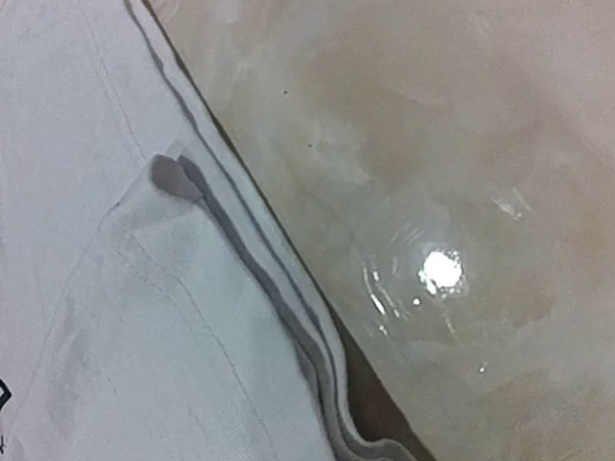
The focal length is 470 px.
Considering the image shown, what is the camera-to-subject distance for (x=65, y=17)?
7.37 inches

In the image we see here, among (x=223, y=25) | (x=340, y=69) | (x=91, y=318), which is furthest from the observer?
(x=91, y=318)

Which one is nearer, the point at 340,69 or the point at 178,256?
the point at 340,69

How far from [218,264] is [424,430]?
2.60 inches

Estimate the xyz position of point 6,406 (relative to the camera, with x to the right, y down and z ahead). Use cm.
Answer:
(-16.9, 9.3, 21.0)

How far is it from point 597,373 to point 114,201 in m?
0.146

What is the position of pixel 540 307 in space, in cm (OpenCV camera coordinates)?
(4.3, 1.4, 7.9)

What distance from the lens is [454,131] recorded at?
0.294 ft

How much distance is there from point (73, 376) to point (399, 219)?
0.144 meters

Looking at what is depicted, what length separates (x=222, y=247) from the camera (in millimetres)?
121

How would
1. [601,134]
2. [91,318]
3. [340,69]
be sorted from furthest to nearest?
[91,318], [340,69], [601,134]

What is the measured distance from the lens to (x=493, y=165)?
85 millimetres

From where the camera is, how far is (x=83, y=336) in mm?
159

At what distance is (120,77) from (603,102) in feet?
0.487

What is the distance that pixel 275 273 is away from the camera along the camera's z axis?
0.112 meters

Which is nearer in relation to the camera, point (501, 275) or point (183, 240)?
point (501, 275)

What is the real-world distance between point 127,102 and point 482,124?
117 mm

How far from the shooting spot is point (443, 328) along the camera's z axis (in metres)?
0.089

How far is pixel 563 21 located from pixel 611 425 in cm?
7.9

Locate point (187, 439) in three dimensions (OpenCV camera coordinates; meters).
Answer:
(-0.036, 0.061, 0.127)

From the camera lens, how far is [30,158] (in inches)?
7.57

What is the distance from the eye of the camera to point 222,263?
0.397 ft

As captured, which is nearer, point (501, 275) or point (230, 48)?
point (501, 275)
